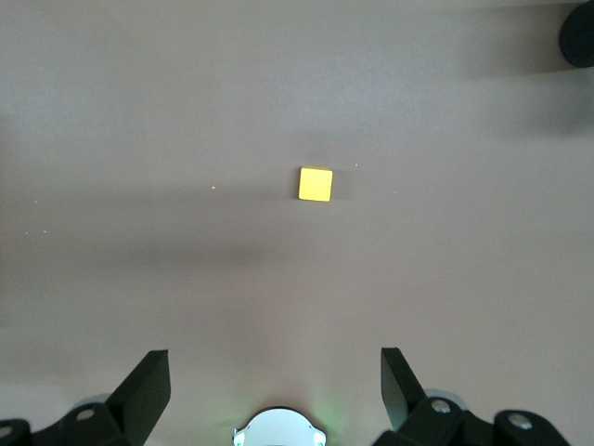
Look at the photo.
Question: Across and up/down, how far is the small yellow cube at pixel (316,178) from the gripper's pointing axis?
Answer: 43 millimetres to the right, then 84 millimetres up

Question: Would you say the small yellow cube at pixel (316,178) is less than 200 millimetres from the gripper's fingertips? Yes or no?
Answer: No

